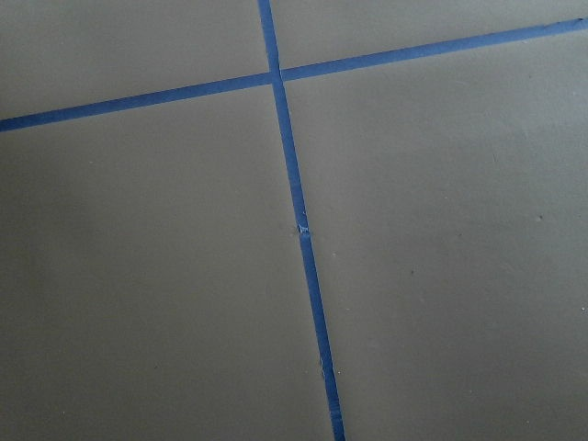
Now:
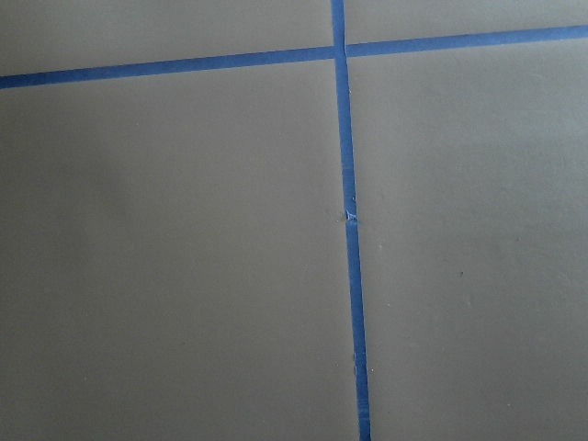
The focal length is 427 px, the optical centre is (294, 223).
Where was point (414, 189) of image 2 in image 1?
[360, 198]
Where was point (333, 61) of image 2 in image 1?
[270, 86]
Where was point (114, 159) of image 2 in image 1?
[71, 197]
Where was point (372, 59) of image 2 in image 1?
[307, 81]
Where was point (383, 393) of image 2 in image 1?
[352, 394]
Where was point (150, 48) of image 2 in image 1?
[96, 89]
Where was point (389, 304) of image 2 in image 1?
[348, 308]
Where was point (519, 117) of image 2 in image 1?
[448, 121]
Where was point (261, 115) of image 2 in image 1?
[208, 142]
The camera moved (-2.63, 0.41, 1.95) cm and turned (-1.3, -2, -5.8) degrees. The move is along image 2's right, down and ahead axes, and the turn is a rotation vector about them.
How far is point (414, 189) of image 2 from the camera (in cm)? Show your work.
Match in image 1: (360, 198)
Lens distortion: small
Without the rotation = (360, 198) rotated by (1.3, 2, 5.8) degrees = (378, 196)
Shift in x = 378 - 414 = -36 px
Pixels from centre = 378 - 294 = 84 px
Depth = (focal length · move right - pixels from centre · move ahead) / shift = (427 · (-2.63) - 84 · 1.95) / (-36) = (-1123.01 - 163.8) / (-36) = -1286.81 / (-36) = 35.7 cm
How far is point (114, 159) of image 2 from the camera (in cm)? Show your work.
Match in image 1: (71, 197)
Lens distortion: small
Without the rotation = (71, 197) rotated by (1.3, 2, 5.8) degrees = (93, 166)
Shift in x = 93 - 114 = -21 px
Pixels from centre = 93 - 294 = -201 px
Depth = (focal length · move right - pixels from centre · move ahead) / shift = (427 · (-2.63) - (-201) · 1.95) / (-21) = (-1123.01 - (-391.95)) / (-21) = -731.06 / (-21) = 34.8 cm
